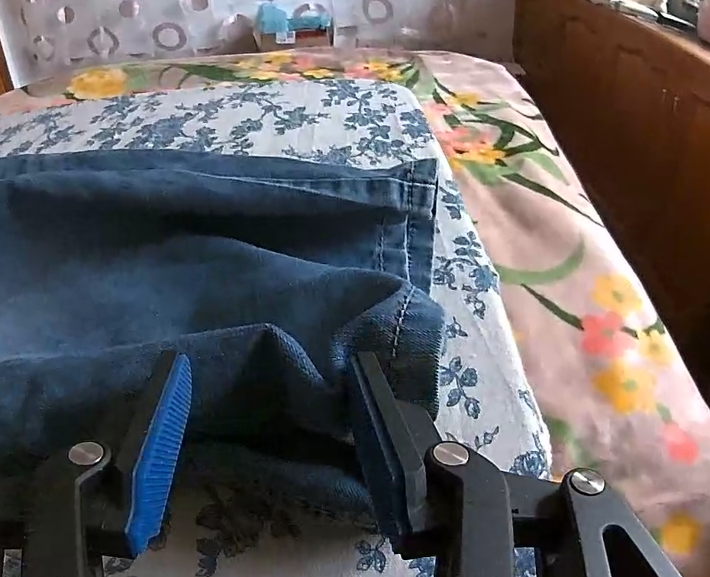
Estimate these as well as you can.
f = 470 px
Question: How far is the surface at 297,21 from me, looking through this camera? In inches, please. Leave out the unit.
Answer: 67.4

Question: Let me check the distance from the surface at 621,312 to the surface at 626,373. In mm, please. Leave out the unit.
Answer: 97

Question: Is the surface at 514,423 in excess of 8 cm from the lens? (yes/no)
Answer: Yes

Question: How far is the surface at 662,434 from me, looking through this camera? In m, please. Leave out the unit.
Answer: 0.417

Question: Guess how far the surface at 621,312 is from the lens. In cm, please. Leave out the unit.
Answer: 54.6

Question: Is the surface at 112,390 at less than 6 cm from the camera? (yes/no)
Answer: No

